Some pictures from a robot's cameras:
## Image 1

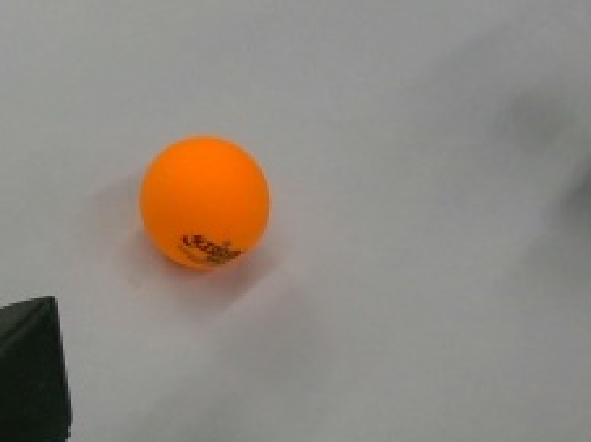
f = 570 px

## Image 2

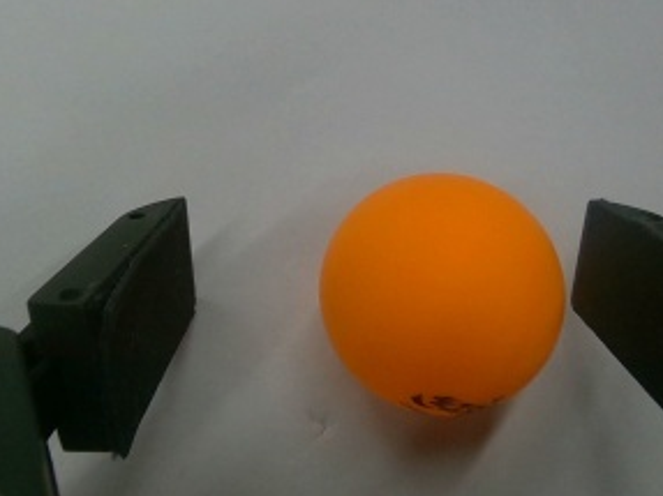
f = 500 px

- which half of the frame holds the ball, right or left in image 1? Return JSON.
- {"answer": "left"}
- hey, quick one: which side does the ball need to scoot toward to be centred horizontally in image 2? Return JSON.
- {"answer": "left"}
